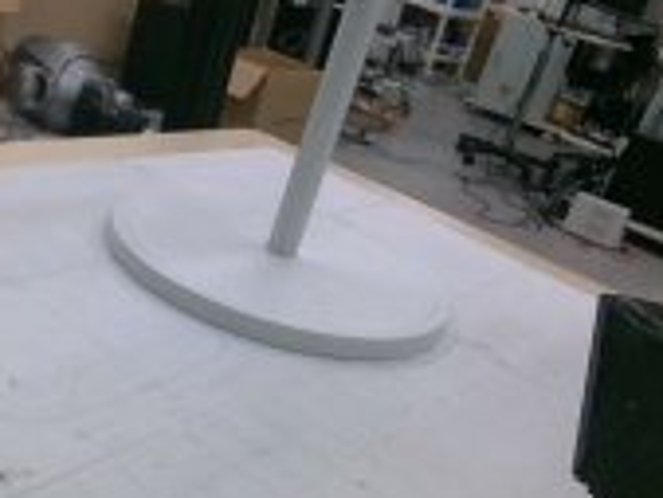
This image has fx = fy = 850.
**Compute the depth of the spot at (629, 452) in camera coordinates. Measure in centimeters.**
9.8 centimetres.

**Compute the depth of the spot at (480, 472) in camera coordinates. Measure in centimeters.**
37.3 centimetres.

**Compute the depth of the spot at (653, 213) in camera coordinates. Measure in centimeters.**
352.4 centimetres.

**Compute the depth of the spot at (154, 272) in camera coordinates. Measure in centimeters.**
42.8 centimetres.

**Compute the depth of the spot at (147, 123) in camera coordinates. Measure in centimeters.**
245.5 centimetres.

